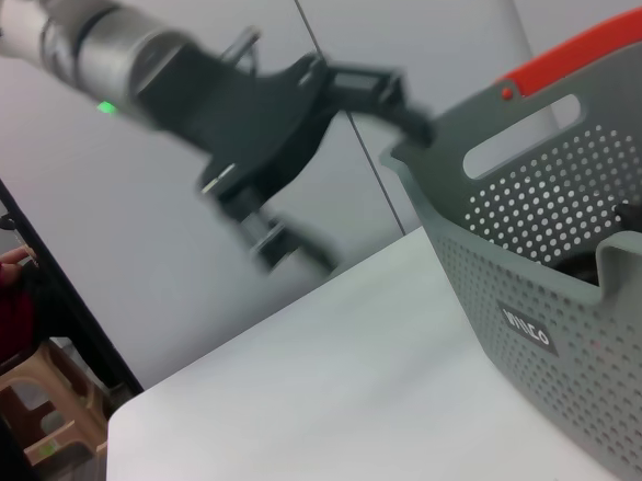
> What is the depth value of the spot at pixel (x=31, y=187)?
74.9 cm from the camera.
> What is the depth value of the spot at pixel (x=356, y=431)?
53.8 cm from the camera.
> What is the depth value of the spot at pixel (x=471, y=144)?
52.2 cm from the camera.
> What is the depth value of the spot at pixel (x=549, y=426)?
44.5 cm from the camera.
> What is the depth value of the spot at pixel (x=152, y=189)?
77.3 cm from the camera.
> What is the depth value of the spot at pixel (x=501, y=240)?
54.9 cm from the camera.
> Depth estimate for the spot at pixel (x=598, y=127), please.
I'd say 54.7 cm.
